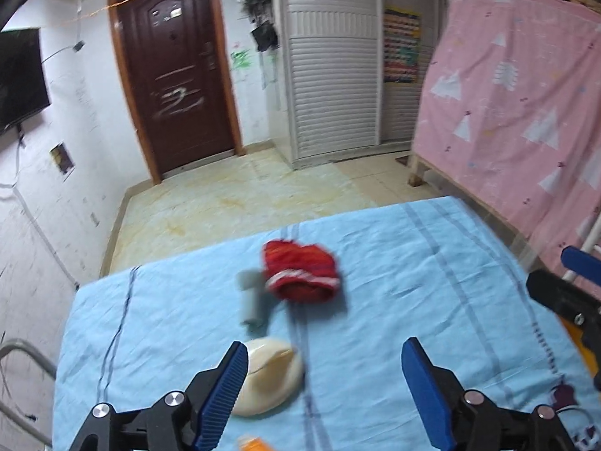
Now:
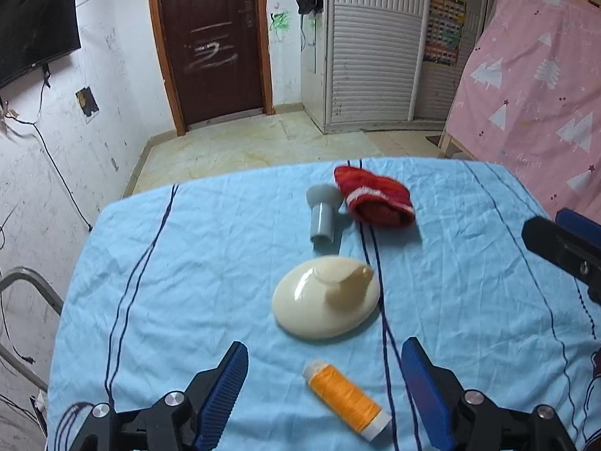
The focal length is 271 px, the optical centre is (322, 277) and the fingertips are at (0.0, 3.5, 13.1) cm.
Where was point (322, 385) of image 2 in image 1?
out of view
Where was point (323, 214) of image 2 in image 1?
[249, 300]
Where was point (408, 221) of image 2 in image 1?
[331, 294]
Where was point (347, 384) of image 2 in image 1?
out of view
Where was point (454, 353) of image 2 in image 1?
[376, 419]
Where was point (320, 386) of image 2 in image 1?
out of view
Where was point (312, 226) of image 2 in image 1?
[241, 312]
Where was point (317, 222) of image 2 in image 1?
[244, 308]
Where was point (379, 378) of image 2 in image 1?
[301, 447]
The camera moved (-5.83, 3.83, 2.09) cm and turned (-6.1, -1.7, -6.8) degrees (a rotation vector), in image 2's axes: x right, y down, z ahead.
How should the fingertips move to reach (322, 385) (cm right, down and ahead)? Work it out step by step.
Same point in image 1: out of view, so can't triangulate
Estimated depth ≈ 14.6 cm
Right of the camera ≈ 0.0 cm
Down from the camera ≈ 6.2 cm
Offset = (right, down, depth) - fingertips = (0.0, 6.2, 14.6) - (0.0, 3.5, 13.1) = (0.0, 2.7, 1.5) cm
Between the fingers? no
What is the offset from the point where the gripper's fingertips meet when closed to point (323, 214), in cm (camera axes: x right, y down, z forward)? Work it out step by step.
Same point in image 1: (249, 300)
Lens distortion: small
Without the rotation = (249, 300) rotated by (6.1, 1.7, 6.8) degrees = (257, 263)
Disparity in x = 257 - 323 = -66 px
Pixels from centre = 257 - 322 = -65 px
Depth = (focal length × move right - pixels from centre × move ahead) / disparity = (271 × (-5.83) - (-65) × 2.09) / (-66) = (-1579.93 - (-135.85)) / (-66) = -1444.08 / (-66) = 21.9 cm
Right of the camera = (x - centre x) × depth / focal length = (323 - 322) × 21.9 / 271 = 0.1 cm
Down from the camera = (y - centre y) × depth / focal length = (214 - 277) × 21.9 / 271 = -5.1 cm
Offset = (right, down, depth) - fingertips = (0.1, -5.1, 21.9) - (0.0, 3.5, 13.1) = (0.1, -8.6, 8.8) cm
Between the fingers? no
